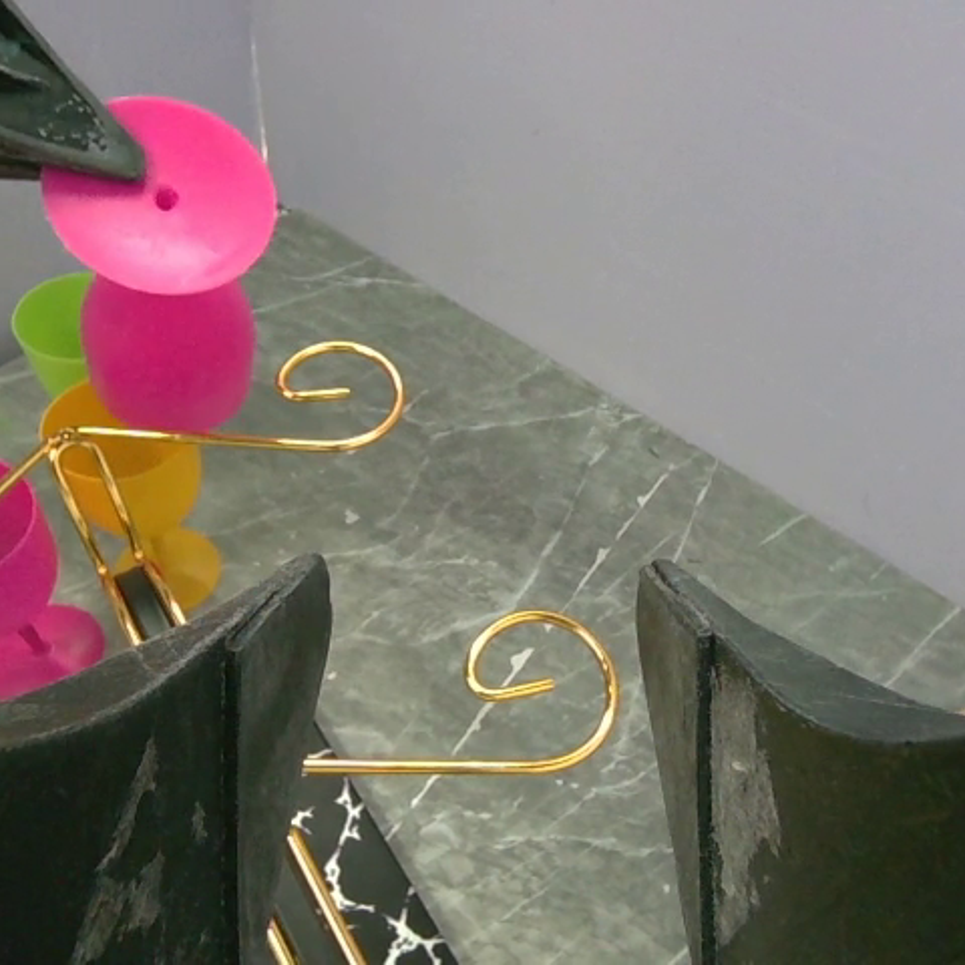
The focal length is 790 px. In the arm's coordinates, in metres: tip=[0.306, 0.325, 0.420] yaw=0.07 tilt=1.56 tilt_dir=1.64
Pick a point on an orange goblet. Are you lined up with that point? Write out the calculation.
Orange goblet: pixel (157, 473)
Going straight down, the gripper lands at: (411, 930)
Error right in the image ≈ -0.169 m
Error up in the image ≈ 0.204 m
Image right, in the arm's axes = (cos(yaw), sin(yaw)) = (cos(0.07), sin(0.07)) = (0.998, 0.070)
Image up, in the arm's axes = (-sin(yaw), cos(yaw)) = (-0.070, 0.998)
Move = error right × image right + error up × image up = -0.169 × (0.998, 0.070) + 0.204 × (-0.070, 0.998) = (-0.183, 0.192) m
Goal = tip + move = (0.306, 0.325) + (-0.183, 0.192) = (0.123, 0.517) m
Length of the move = √((-0.183)² + 0.192²) = 0.265 m
Lined up (within 0.02 m)? 0.265 ≥ 0.02, so no
